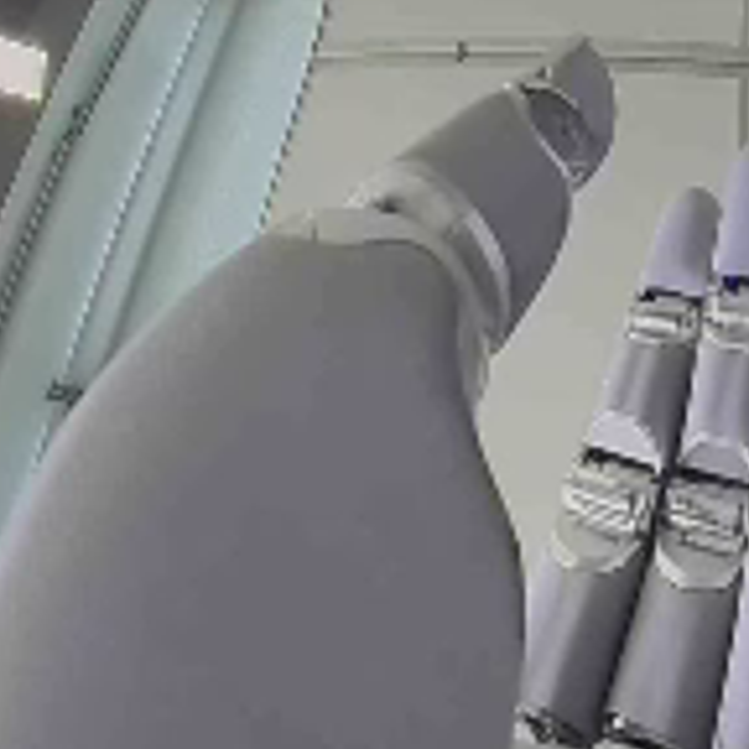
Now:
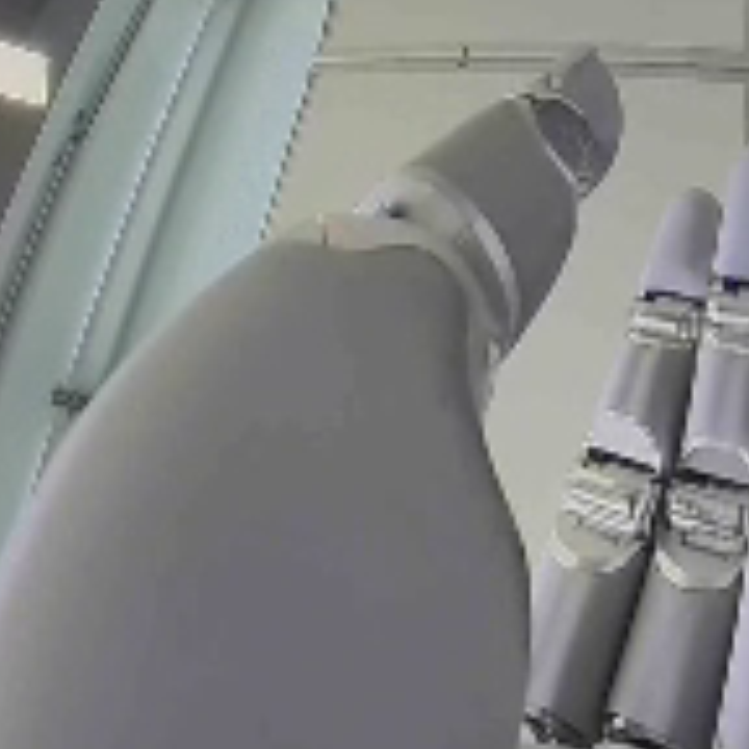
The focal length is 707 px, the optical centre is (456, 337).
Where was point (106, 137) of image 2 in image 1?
[103, 131]
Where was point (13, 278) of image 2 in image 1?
[9, 273]
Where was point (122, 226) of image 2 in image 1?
[118, 220]
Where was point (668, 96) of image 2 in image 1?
[662, 90]
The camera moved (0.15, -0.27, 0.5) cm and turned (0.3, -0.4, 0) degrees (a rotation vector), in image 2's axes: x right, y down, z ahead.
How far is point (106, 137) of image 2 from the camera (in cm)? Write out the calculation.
In image 1: (103, 131)
Lens distortion: too large to triangulate
Depth by eye ≈ 174.7 cm
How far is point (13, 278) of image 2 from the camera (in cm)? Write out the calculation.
In image 1: (9, 273)
Lens distortion: too large to triangulate
Depth by eye ≈ 152.0 cm
